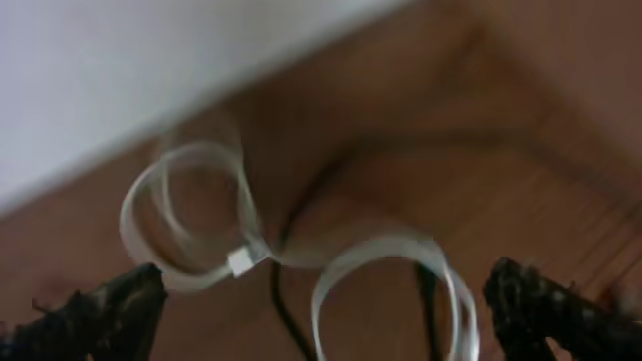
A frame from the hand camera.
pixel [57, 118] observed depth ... 203 mm
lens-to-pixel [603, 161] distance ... 242 mm
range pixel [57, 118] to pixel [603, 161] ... 381 mm
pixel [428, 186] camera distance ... 237 mm
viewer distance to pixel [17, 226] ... 231 mm
